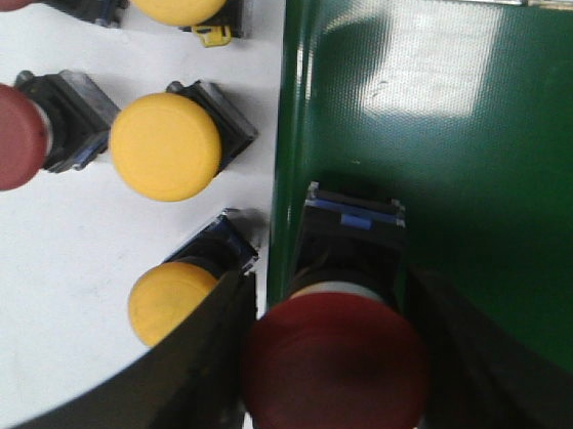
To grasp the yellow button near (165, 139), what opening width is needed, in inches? Something like 1.5 inches.
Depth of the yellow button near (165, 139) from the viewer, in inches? Its depth is about 6.9 inches.
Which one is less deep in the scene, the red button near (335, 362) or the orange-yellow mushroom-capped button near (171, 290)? I'd say the red button.
